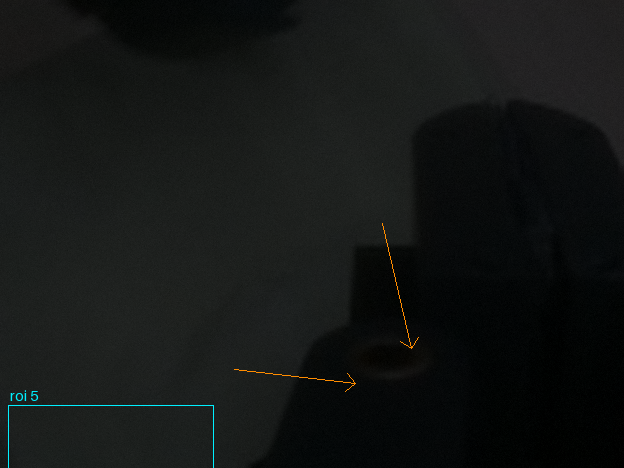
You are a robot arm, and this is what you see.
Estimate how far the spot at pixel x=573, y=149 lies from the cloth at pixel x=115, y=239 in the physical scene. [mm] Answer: 91
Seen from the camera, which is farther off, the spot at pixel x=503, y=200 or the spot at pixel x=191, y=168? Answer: spot at pixel x=191, y=168
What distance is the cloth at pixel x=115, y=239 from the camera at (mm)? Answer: 160
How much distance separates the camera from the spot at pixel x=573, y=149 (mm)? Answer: 86
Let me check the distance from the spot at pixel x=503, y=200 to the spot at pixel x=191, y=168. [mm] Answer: 91
